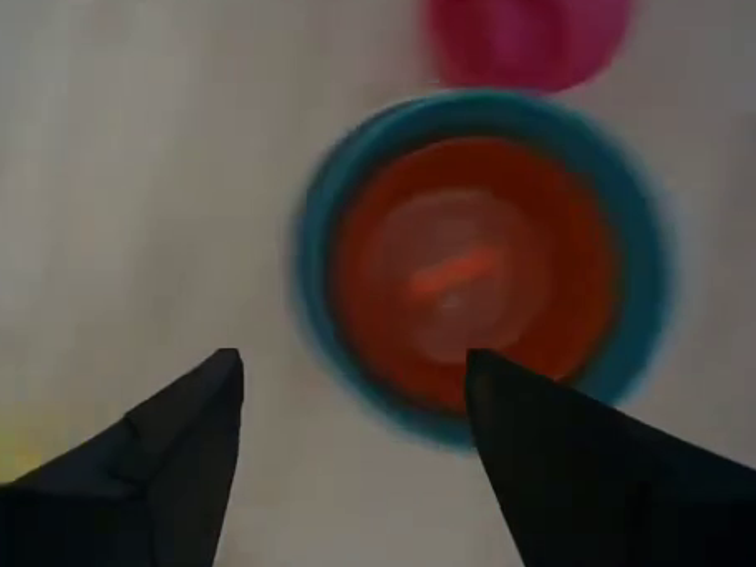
(1) lateral offset of the pink bowl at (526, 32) from the gripper fingers?
Solution: Right 0.124 metres
(2) Check the wrist cam and decide if the hand goes up or down to aim at the pink bowl.
Solution: Up
(3) Please tell me the depth of the pink bowl as seen from the camera.
Solution: 0.336 metres
